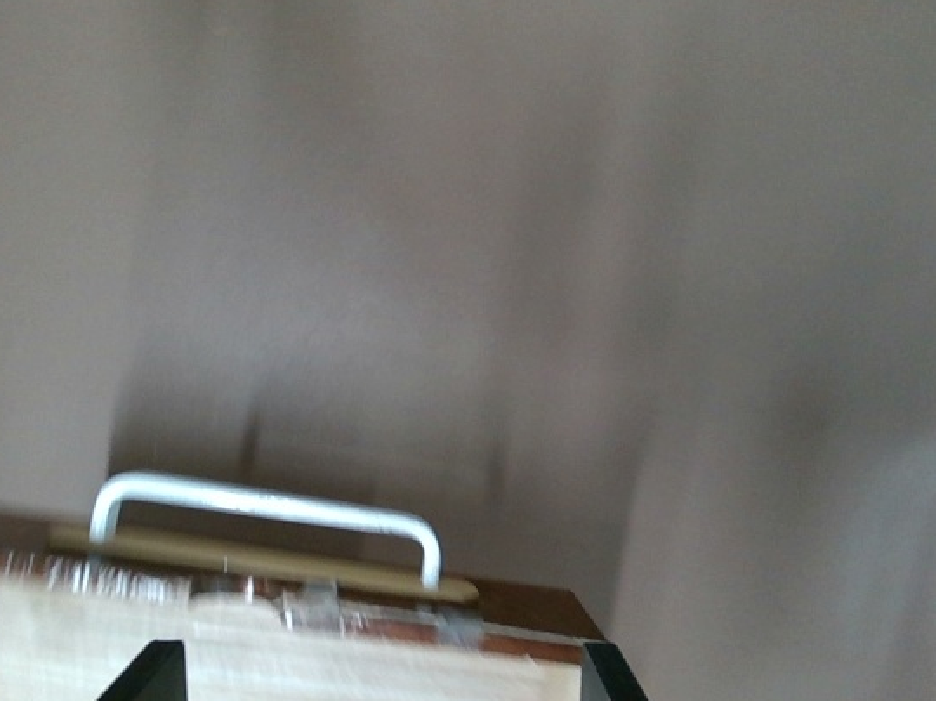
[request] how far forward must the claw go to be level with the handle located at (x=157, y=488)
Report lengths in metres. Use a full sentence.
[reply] Along the gripper's pointing direction, the handle located at (x=157, y=488) lies ahead of the fingertips by 0.216 metres.
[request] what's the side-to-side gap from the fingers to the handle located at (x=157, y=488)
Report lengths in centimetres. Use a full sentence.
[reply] Measured sideways from the fingers, the position of the handle located at (x=157, y=488) is 14.3 centimetres left.
